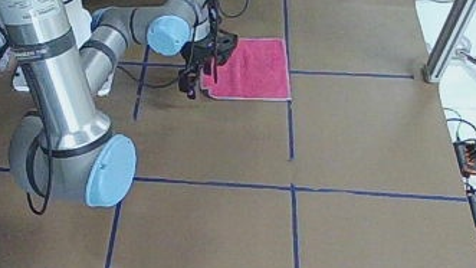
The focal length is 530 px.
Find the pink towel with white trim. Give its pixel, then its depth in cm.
(258, 68), 146.4 cm
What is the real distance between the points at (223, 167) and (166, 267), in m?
0.29
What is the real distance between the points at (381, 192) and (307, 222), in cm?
20.1
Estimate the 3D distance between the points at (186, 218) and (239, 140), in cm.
26.3
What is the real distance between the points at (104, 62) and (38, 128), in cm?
22.5
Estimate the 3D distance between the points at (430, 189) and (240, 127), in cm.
47.2
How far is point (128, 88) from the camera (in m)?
1.42
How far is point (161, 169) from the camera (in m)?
1.27
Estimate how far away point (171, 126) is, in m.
1.35
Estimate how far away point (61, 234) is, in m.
1.16
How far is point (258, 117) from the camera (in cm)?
136.1
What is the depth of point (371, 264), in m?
1.12
